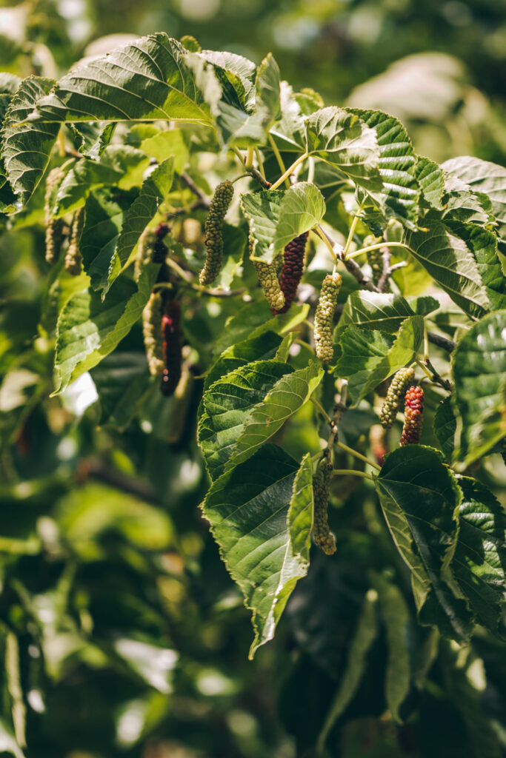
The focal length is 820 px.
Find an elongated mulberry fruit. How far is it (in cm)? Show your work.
Location: (215, 232)
Edge pixels: (207, 286), (226, 180)
Span in the image = √((226 - 207)² + (286 - 180)²) = 108 px
Real span ≈ 5.9 cm
Distance from the camera = focal length · real span / span in the image = 820 · 5.9 / 108 = 44.8 cm
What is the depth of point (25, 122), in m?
0.441
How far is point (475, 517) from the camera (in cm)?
42.1
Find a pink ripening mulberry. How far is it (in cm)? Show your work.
Location: (171, 347)
Edge pixels: (169, 395), (172, 300)
Span in the image = √((172 - 169)² + (395 - 300)²) = 95 px
Real span ≈ 5.9 cm
Distance from the camera = focal length · real span / span in the image = 820 · 5.9 / 95 = 50.9 cm
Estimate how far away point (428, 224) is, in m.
0.441
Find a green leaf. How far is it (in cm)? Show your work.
Location: (263, 531)
Edge pixels: (251, 656), (266, 445)
Span in the image = √((266 - 251)² + (656 - 445)²) = 212 px
Real span ≈ 10.6 cm
Distance from the camera = focal length · real span / span in the image = 820 · 10.6 / 212 = 41.0 cm
